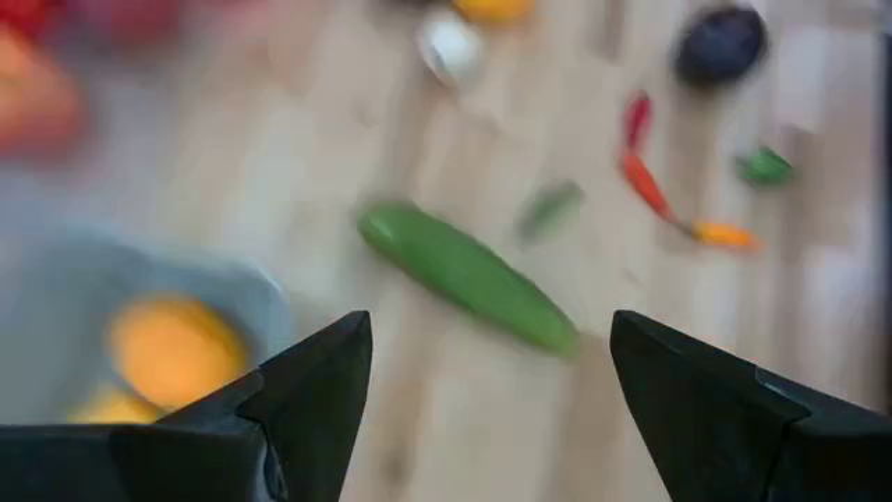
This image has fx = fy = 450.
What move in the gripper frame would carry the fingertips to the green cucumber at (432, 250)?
left 0.022 meters, down 0.039 meters, forward 0.174 meters
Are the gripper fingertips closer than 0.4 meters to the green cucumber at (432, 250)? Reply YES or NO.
YES
